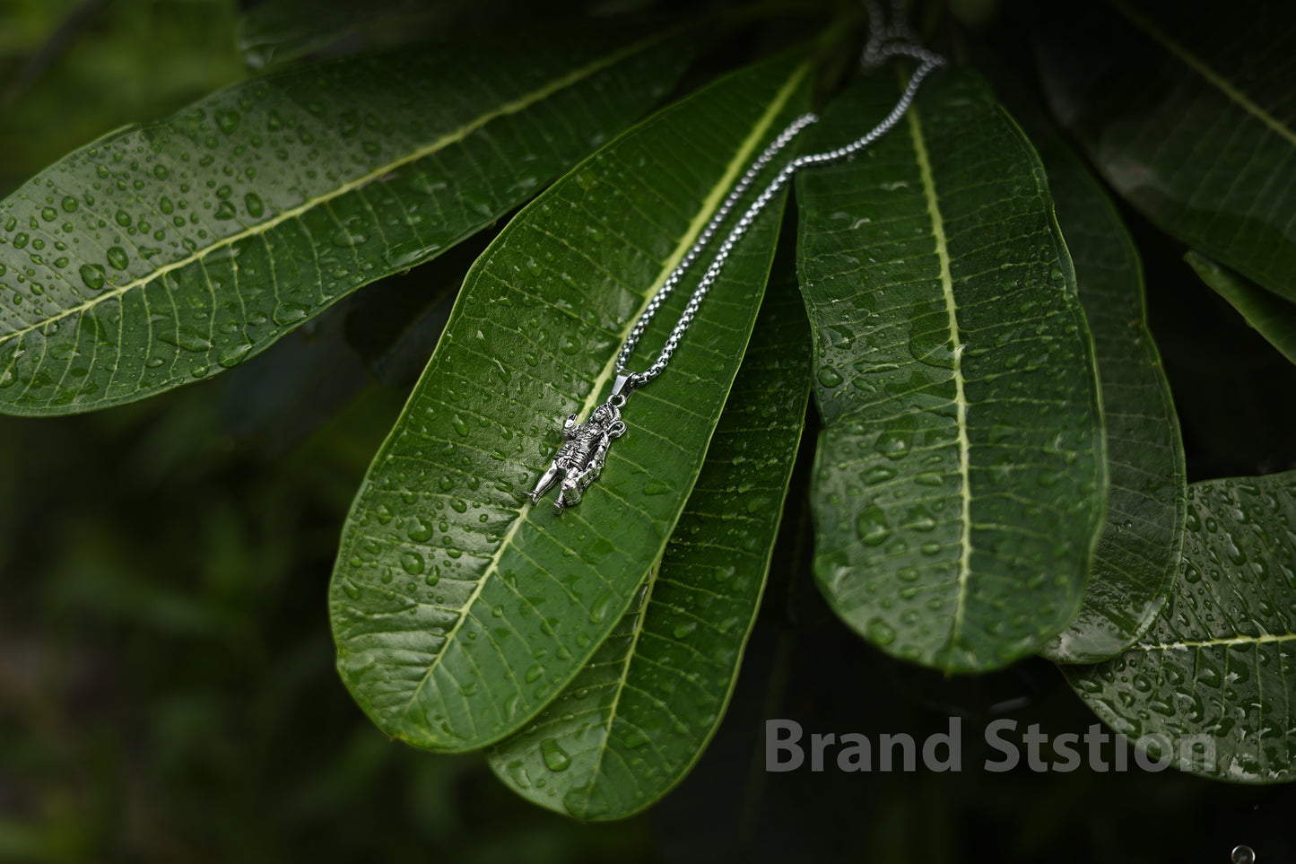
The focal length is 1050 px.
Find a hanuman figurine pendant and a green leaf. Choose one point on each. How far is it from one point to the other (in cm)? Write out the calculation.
Hanuman figurine pendant: at (583, 450), depth ≈ 29.9 cm
Green leaf: at (500, 410), depth ≈ 30.4 cm
Offset in the image plane ≈ 2.7 cm
Depth offset = 30.4 - 29.9 = 0.5 cm
Straight-line distance = √(offset in the image plane² + depth offset²) = √(2.7² + 0.5²) = 2.7 cm
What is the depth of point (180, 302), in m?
0.314
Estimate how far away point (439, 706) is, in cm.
27.1
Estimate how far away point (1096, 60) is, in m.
0.404
